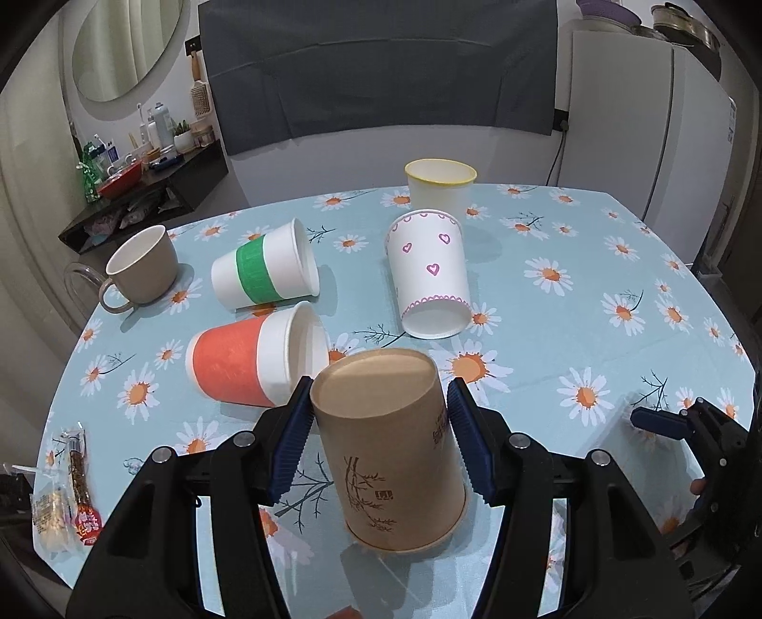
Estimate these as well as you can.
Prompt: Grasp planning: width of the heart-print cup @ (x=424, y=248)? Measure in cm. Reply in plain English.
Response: 5.7 cm wide.

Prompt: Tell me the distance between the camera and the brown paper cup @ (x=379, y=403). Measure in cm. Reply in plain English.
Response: Its depth is about 9.5 cm.

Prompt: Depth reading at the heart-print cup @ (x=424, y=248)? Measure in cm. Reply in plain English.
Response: About 21.8 cm.

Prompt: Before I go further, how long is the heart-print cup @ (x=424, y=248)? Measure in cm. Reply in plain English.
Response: Around 10.8 cm, longest side.

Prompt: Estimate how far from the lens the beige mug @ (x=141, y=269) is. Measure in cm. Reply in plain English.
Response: It's about 25.1 cm away.

